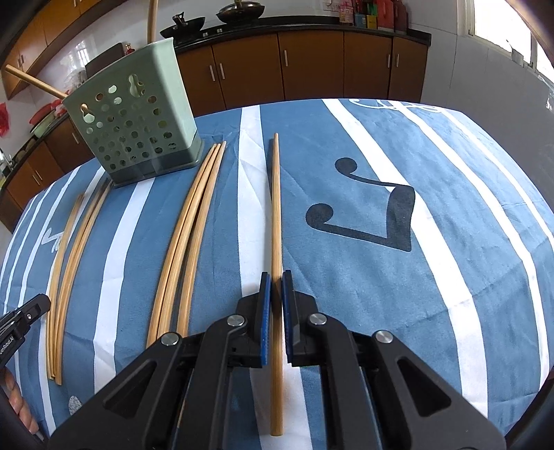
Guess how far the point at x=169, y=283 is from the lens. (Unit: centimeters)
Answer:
13.0 cm
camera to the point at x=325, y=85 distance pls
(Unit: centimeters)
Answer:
115.0 cm
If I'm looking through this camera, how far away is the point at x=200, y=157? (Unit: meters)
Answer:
0.224 m
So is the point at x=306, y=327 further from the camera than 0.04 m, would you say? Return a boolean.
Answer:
True
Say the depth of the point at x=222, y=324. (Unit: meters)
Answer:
0.076 m
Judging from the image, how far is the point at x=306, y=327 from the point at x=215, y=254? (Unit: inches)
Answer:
3.6 in
